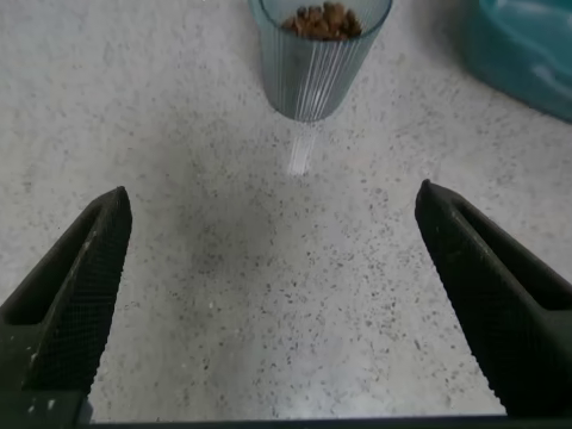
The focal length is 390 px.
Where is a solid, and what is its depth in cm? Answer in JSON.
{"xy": [322, 19], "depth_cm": 31.3}
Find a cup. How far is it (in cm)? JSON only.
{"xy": [319, 66], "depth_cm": 25.8}
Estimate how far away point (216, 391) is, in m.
0.273
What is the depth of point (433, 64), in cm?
34.7
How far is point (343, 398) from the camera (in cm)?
26.9
